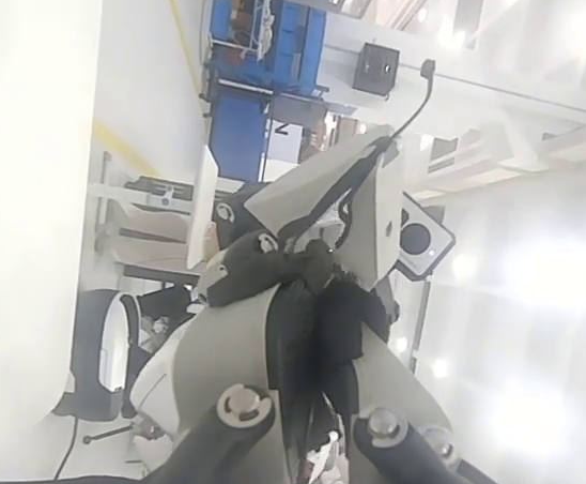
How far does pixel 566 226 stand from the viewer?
24.451ft

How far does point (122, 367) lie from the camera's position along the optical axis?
101.15 inches

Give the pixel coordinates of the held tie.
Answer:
(415, 110)

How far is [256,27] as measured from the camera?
6247mm

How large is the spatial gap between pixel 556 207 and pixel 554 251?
717mm

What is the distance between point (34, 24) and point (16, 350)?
0.337m

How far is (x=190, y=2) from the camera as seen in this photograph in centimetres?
499.1

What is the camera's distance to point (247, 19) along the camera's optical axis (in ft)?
20.554

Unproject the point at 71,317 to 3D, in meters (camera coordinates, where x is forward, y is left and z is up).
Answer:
(0.711, 0.319, -0.118)

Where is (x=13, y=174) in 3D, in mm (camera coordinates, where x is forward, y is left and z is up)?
(507, 273, 60)

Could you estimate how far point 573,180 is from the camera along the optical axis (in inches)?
286.81

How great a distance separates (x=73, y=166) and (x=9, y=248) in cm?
19.0

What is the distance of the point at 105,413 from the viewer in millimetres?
2478

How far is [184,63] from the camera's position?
510.3cm
